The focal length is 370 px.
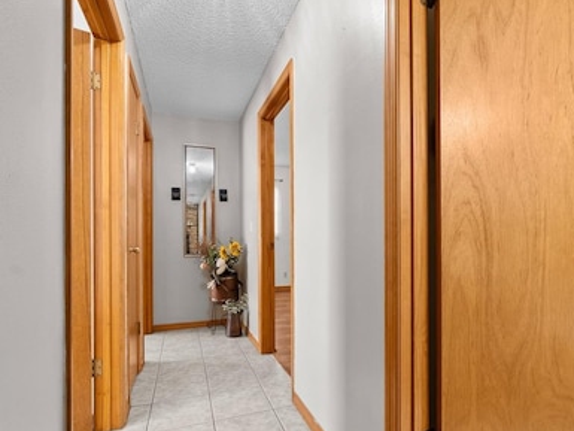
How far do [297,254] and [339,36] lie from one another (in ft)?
3.95

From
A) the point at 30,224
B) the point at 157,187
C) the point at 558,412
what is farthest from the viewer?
the point at 157,187

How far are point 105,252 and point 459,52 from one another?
6.09 ft

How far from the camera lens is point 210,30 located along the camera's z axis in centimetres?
267

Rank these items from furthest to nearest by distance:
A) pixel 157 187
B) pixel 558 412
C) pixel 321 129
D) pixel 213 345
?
pixel 157 187 → pixel 213 345 → pixel 321 129 → pixel 558 412

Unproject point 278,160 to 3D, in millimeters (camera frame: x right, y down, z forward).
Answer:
(-137, -983, 6994)

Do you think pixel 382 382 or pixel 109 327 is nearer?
pixel 382 382

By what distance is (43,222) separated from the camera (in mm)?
914

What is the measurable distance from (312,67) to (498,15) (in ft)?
3.38

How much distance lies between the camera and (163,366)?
117 inches

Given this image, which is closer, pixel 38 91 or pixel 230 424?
pixel 38 91

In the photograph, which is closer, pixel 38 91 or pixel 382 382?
pixel 38 91

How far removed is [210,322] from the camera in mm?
4270

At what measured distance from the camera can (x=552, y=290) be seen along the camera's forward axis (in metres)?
1.19

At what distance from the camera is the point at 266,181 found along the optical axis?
3278 millimetres

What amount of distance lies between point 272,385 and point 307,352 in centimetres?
67

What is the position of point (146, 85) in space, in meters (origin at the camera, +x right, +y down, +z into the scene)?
(-1.28, -1.18, 3.63)

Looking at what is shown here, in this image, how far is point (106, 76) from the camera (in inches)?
83.2

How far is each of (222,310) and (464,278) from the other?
10.6ft

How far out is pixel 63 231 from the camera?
1062 millimetres

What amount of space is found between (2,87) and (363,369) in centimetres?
134

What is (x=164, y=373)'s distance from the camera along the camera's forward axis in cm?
281

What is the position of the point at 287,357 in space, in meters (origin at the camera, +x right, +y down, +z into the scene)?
(0.01, 1.21, 3.09)
